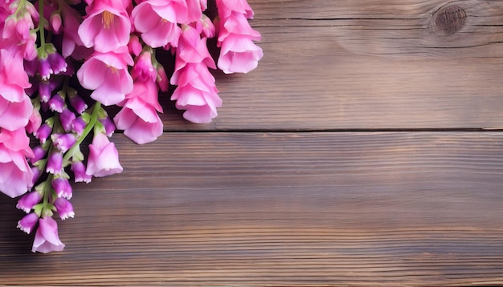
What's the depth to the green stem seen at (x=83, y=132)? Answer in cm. 49.1 cm
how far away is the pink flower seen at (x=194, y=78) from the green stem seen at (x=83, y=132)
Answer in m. 0.072 m
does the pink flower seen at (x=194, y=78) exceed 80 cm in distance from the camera no
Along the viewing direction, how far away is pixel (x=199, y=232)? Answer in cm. 52.2 cm
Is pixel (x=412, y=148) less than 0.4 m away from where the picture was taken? no
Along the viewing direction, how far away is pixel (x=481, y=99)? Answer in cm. 53.3 cm
